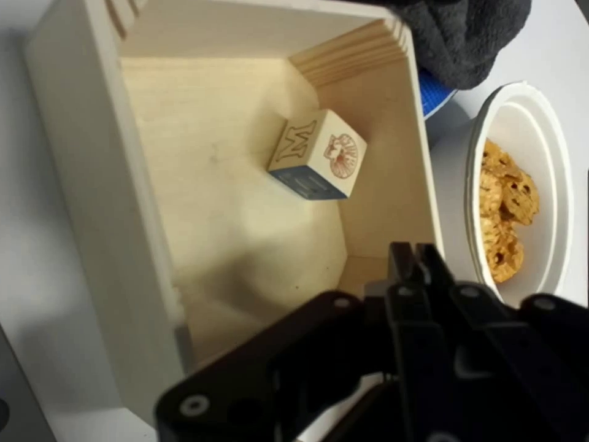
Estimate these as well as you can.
Checking: how far is the wooden box seen at (141, 202) from my camera right now? Use a full sentence.
The wooden box seen at (141, 202) is at a depth of 11.7 centimeters.
What's the distance between the point at (549, 300) and the letter block seen at (315, 156)? Use a full sentence.
In the real scene, the point at (549, 300) and the letter block seen at (315, 156) are separated by 10.9 centimeters, point to point.
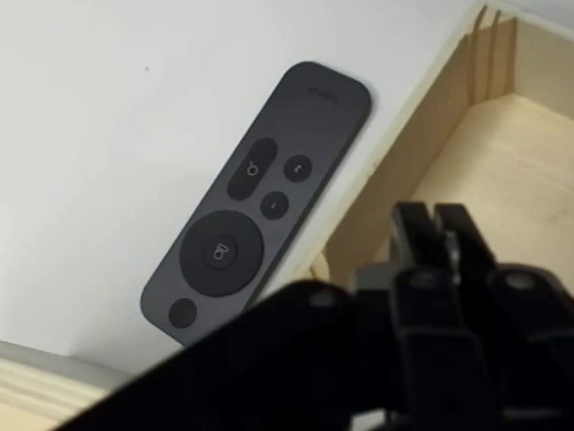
Checking: how far is the silver spoon seen at (453, 248) from my camera right now? Use a full sentence.
The silver spoon seen at (453, 248) is at a depth of 14.5 centimeters.
What's the distance between the point at (443, 23) and the silver spoon seen at (453, 248)? Use a full sentence.
In the real scene, the point at (443, 23) and the silver spoon seen at (453, 248) are separated by 21.0 centimeters, point to point.
